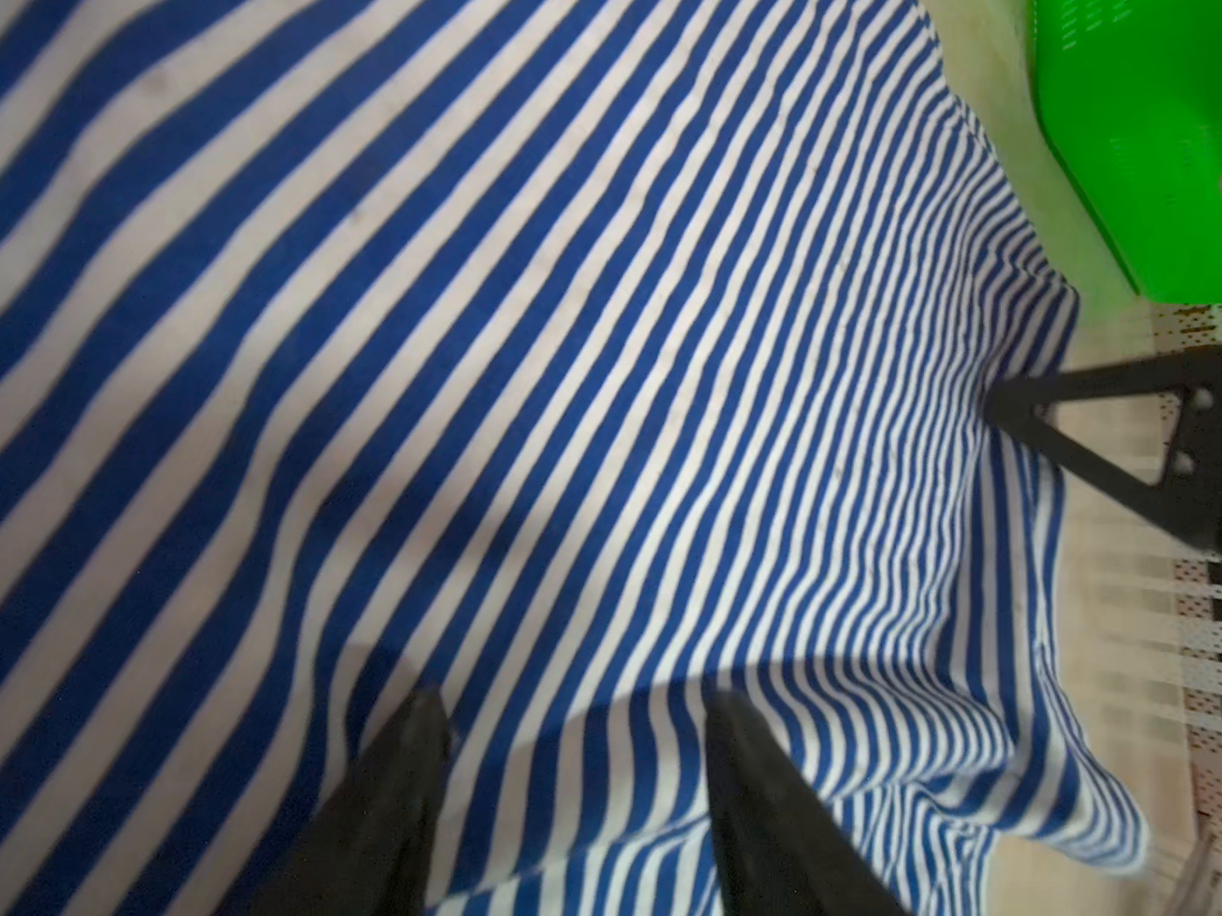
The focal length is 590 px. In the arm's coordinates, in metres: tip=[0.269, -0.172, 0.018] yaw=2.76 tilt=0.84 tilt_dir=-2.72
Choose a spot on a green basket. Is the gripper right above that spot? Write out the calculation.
Green basket: at (1164, 66)
Where the gripper would land: (491, 690)
Gap right in the image ≈ 0.361 m
Gap up in the image ≈ 0.227 m
Image right, in the arm's axes = (cos(yaw), sin(yaw)) = (cos(2.76), sin(2.76)) = (-0.928, 0.372)
Image up, in the arm's axes = (-sin(yaw), cos(yaw)) = (-0.372, -0.928)
Move = gap right · image right + gap up · image up = 0.361 · (-0.928, 0.372) + 0.227 · (-0.372, -0.928) = (-0.419, -0.076) m
New position = tip + move = (0.269, -0.172) + (-0.419, -0.076) = (-0.150, -0.248) m
Length of the move = √((-0.419)² + (-0.076)²) = 0.426 m
Lined up (within 0.02 m)? 0.426 ≥ 0.02, so no
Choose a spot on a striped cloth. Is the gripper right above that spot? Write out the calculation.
Striped cloth: at (380, 281)
Where the gripper would land: (491, 690)
Gap right in the image ≈ -0.026 m
Gap up in the image ≈ 0.067 m
Image right, in the arm's axes = (cos(yaw), sin(yaw)) = (cos(2.76), sin(2.76)) = (-0.928, 0.372)
Image up, in the arm's axes = (-sin(yaw), cos(yaw)) = (-0.372, -0.928)
Move = gap right · image right + gap up · image up = -0.026 · (-0.928, 0.372) + 0.067 · (-0.372, -0.928) = (-0.001, -0.072) m
New position = tip + move = (0.269, -0.172) + (-0.001, -0.072) = (0.268, -0.244) m
Length of the move = √((-0.001)² + (-0.072)²) = 0.072 m
Lined up (within 0.02 m)? 0.072 ≥ 0.02, so no
